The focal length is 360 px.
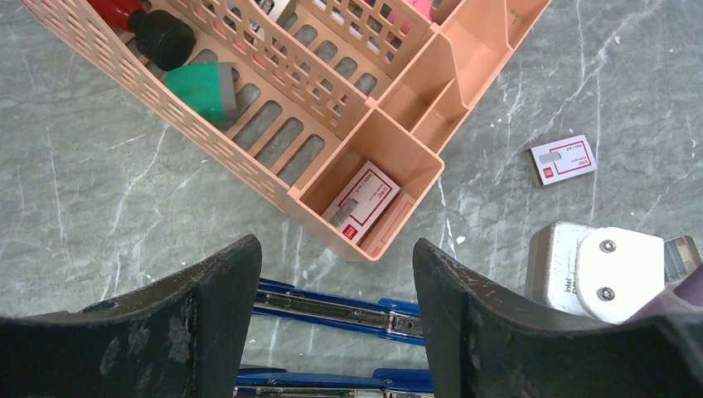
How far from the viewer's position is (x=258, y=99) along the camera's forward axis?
1.012 ft

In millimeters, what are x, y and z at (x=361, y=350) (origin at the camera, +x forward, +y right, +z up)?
(295, 9, -124)

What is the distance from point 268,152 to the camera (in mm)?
307

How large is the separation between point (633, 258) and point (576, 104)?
300 mm

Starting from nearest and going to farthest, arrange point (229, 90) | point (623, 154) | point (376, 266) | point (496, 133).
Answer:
point (229, 90)
point (376, 266)
point (496, 133)
point (623, 154)

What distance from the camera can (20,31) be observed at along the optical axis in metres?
0.284

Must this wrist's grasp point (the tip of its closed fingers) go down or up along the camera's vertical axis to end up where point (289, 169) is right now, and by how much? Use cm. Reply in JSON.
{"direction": "up", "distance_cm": 4.5}

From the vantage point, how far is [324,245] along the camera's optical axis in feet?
0.997

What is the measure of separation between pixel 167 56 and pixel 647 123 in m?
0.493

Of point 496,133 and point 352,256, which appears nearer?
point 352,256

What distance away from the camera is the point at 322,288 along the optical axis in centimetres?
29.8

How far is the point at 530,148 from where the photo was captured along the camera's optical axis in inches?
14.24

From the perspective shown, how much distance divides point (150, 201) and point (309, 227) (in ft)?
0.424

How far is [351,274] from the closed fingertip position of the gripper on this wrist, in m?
0.161

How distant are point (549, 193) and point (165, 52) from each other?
36.7 cm

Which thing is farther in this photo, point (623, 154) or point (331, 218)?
point (623, 154)

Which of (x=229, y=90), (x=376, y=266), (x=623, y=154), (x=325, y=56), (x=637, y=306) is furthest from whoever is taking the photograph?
(x=623, y=154)

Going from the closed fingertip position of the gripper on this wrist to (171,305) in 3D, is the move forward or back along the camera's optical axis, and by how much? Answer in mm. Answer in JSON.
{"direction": "back", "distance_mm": 73}

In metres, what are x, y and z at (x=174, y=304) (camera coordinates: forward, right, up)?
(0.077, -0.038, -0.023)

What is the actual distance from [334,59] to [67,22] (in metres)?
0.198

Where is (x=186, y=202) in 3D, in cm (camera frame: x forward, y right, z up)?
(28.8, -13.2, -0.1)

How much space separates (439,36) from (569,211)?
225 millimetres

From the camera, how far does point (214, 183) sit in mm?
294

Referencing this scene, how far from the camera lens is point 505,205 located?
34.5cm

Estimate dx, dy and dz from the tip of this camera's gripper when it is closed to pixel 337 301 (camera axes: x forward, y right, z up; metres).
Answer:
(0.135, -0.004, -0.062)

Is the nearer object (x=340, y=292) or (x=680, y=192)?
(x=340, y=292)

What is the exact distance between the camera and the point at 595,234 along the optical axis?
5.87 inches
